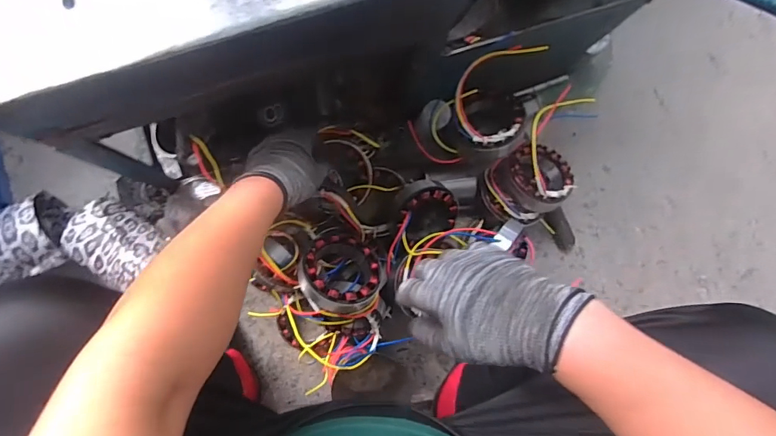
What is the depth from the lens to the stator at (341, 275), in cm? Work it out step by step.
Edges: (297, 274), (384, 274)
Actual size parallel to the image plane: about 12.7 cm
Size in the image = 384 - 297 = 87 px
Focal length: about 430 px
Depth = focal length * actual size / size in the image = 430 * 12.7 / 87 = 62.8 cm
